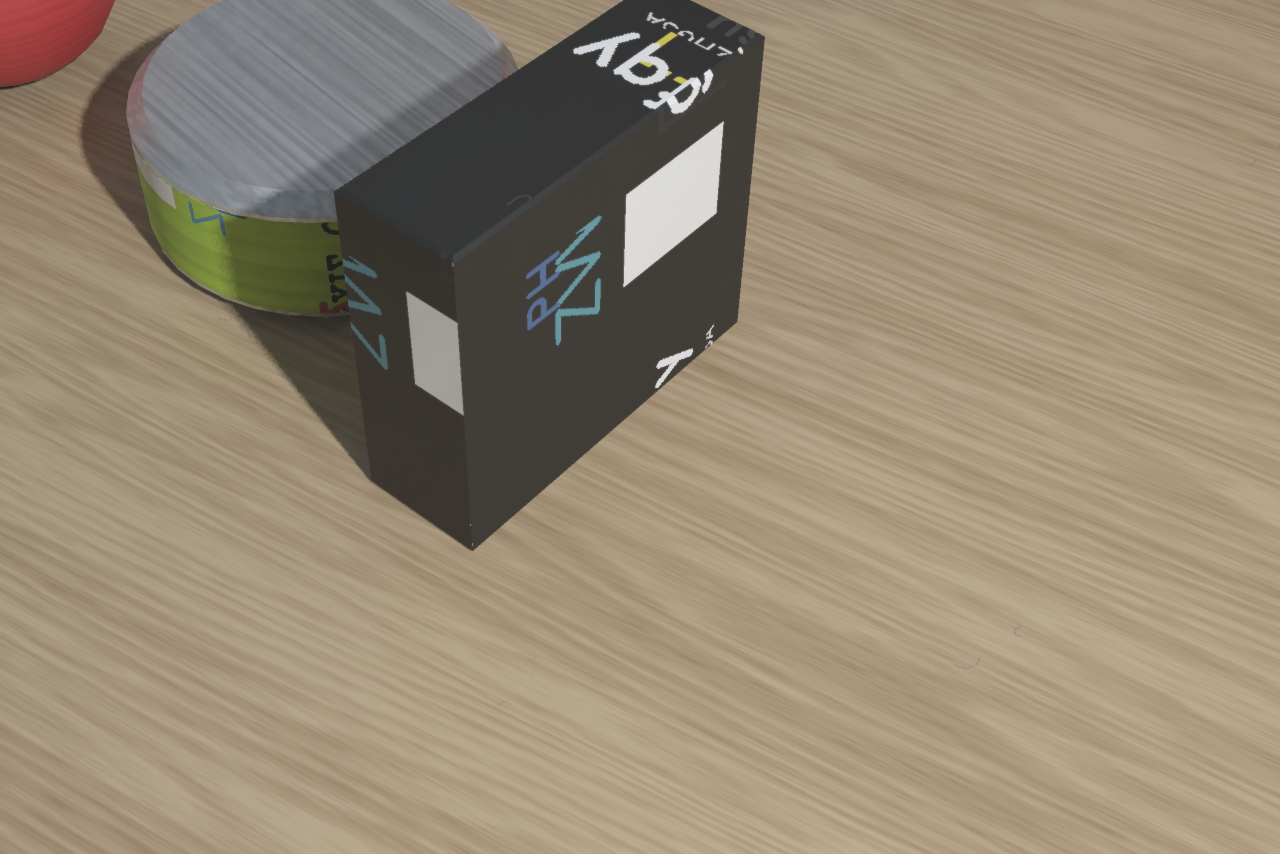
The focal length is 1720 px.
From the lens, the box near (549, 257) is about 29.7 cm away.
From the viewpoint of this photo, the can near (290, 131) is 35.8 cm away.
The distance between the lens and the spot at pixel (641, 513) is 33.6 cm.
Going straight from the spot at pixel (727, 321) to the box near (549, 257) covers 8.0 cm.
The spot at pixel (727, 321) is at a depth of 36.8 cm.
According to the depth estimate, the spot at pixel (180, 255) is 36.9 cm from the camera.
